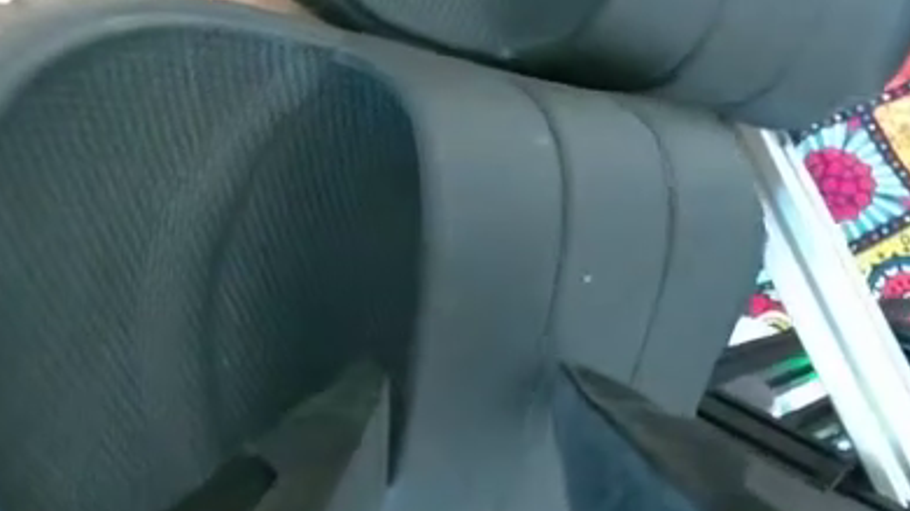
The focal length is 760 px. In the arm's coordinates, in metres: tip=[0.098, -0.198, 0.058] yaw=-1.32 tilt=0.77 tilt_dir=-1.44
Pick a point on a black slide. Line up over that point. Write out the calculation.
Black slide: at (437, 197)
Going straight down, the gripper lands at: (448, 376)
Gap right in the image ≈ 0.001 m
Gap up in the image ≈ 0.028 m
Image right, in the arm's axes = (cos(yaw), sin(yaw)) = (cos(-1.32), sin(-1.32)) = (0.248, -0.969)
Image up, in the arm's axes = (-sin(yaw), cos(yaw)) = (0.969, 0.248)
Move = gap right × image right + gap up × image up = 0.001 × (0.248, -0.969) + 0.028 × (0.969, 0.248) = (0.027, 0.006) m
Target = tip + move = (0.098, -0.198) + (0.027, 0.006) = (0.125, -0.192) m
Length of the move = √(0.027² + 0.006²) = 0.028 m
Already lined up (within 0.02 m)? 0.028 ≥ 0.02, so no
